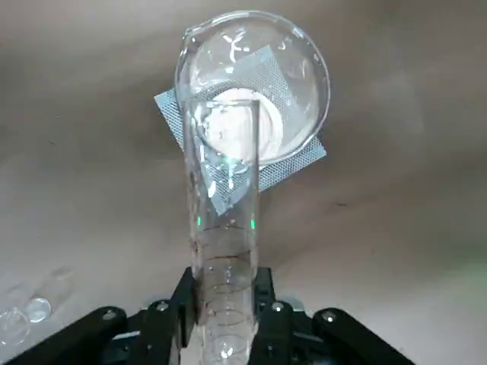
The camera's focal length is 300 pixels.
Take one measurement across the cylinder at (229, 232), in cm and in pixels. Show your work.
Physical size ≈ 2.8 cm
Edge pixels: (190, 232), (256, 232)
Size in the image = 256 - 190 = 66 px
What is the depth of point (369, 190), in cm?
44.2
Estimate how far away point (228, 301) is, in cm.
13.2
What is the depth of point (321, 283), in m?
0.429
